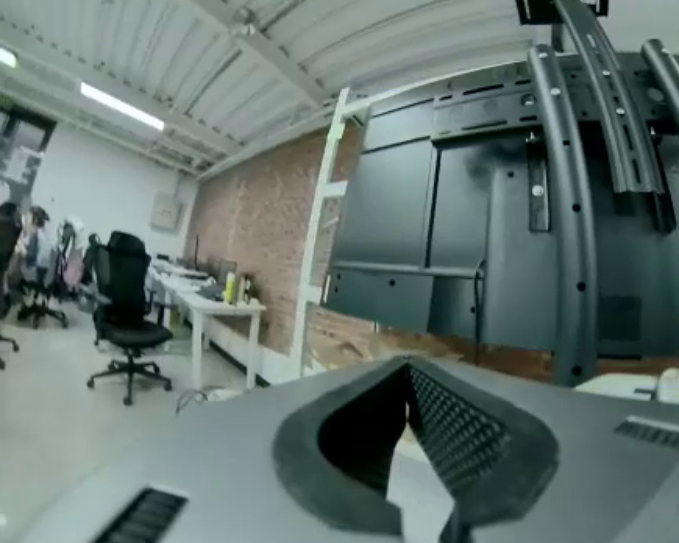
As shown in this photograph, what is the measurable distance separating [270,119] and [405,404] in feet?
11.312

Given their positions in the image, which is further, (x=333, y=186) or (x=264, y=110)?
(x=264, y=110)

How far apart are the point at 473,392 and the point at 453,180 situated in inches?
17.53

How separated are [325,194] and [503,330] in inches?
32.84

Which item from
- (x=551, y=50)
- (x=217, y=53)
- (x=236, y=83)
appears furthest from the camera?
(x=236, y=83)

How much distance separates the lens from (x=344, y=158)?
5.961 feet

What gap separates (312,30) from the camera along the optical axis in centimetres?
135.5

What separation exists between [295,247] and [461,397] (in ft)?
7.001

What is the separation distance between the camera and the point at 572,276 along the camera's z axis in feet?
0.564

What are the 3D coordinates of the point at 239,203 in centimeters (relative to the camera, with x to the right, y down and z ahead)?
(-138.5, -88.4, 315.3)

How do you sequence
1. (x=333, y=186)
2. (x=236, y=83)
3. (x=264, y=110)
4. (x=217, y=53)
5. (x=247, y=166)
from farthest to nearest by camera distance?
(x=247, y=166), (x=264, y=110), (x=236, y=83), (x=217, y=53), (x=333, y=186)

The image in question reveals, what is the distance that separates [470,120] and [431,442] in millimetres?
445

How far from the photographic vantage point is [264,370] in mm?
2204

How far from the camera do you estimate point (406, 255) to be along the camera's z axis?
0.459 m

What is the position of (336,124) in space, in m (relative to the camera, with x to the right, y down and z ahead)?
(-0.043, -0.683, 0.990)

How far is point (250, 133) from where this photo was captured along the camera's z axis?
10.458 feet

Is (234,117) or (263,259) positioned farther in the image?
(234,117)

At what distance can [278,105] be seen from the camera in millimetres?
2433

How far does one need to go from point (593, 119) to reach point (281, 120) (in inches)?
127.39

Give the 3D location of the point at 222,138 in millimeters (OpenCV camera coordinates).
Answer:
(-1964, -2028, 3392)

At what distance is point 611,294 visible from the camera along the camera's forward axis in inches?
7.17

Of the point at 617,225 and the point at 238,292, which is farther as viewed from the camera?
the point at 238,292

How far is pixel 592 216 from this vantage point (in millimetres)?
158
